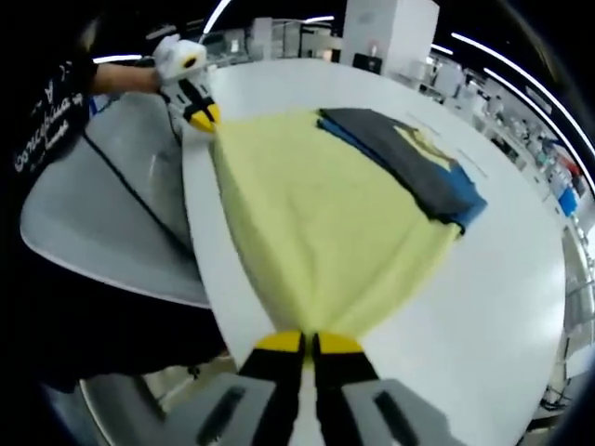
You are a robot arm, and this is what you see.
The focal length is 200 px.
Of the two, the spot at pixel (264,231) and the spot at pixel (400,222), which is closest to the camera? Answer in a sentence. Between the spot at pixel (264,231) and the spot at pixel (400,222), the one closer to the camera is the spot at pixel (264,231).
Camera distance of the spot at pixel (354,163)? (Unit: mm) Answer in a sentence. The spot at pixel (354,163) appears at a camera distance of 237mm.
is the spot at pixel (256,116) more distant from the lens than the spot at pixel (209,179) Yep
How far would I have to move to get from the spot at pixel (256,116) to the spot at pixel (400,222) in a straight line? (Unit: mm) Reply in plain English. Straight-line distance, the spot at pixel (256,116) to the spot at pixel (400,222): 322mm.
is the spot at pixel (334,263) further away than 100mm from cam Yep
Along the viewing direction, how far away is the spot at pixel (468,179)? (Unit: mm) Answer in a sentence. The depth at the spot at pixel (468,179) is 256mm.
